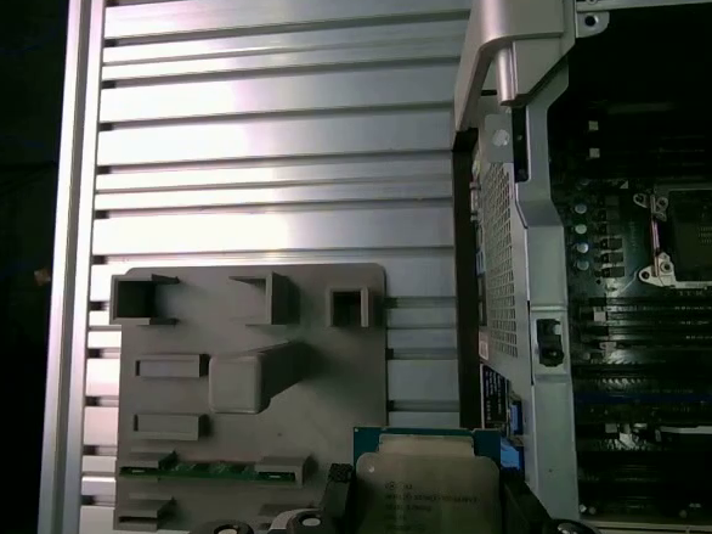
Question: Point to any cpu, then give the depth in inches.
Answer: (425,498), 5 in

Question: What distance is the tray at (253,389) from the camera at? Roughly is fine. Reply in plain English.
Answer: 9 in from the camera.

